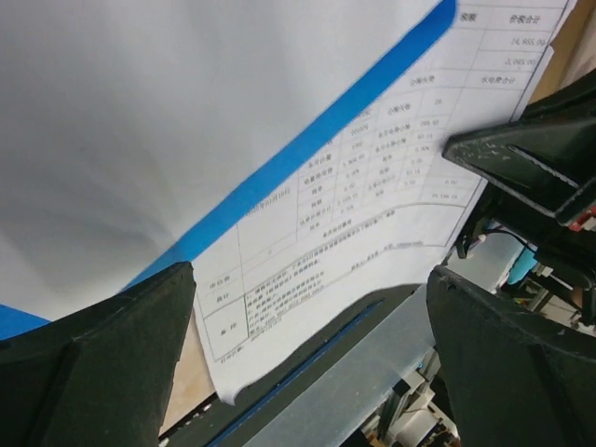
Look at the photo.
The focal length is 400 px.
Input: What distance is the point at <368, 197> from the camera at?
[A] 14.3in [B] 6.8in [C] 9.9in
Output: [C]
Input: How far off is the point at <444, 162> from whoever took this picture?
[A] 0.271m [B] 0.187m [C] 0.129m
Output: [A]
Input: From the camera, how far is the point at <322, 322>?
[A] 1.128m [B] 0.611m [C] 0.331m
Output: [C]
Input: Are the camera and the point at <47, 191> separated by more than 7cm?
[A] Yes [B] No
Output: [A]
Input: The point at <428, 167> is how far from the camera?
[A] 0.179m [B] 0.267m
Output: [B]
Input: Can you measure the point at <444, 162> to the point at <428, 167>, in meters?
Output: 0.013m
